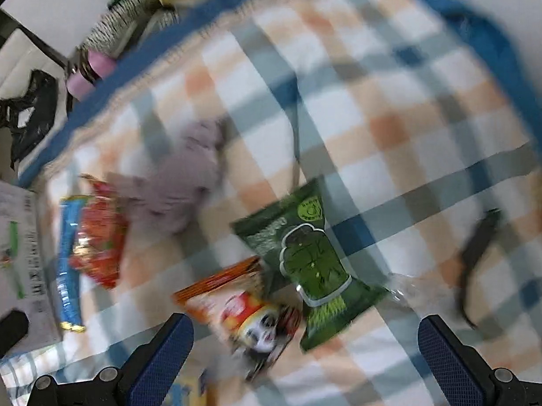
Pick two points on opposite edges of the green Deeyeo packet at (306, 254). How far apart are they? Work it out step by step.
Actual size ~ 13.0 cm
Opposite edges: (276, 202), (347, 325)
Apparent size = sqrt((347 - 276)**2 + (325 - 202)**2) = 142 px
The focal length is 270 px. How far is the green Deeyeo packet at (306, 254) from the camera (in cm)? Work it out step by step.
Depth = focal length * actual size / apparent size = 270 * 13.0 / 142 = 24.7 cm
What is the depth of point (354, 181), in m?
0.272
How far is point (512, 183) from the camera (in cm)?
25.5
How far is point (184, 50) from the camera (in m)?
0.288
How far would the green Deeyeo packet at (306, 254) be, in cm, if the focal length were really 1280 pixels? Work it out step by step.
Depth = focal length * actual size / apparent size = 1280 * 13.0 / 142 = 117.2 cm
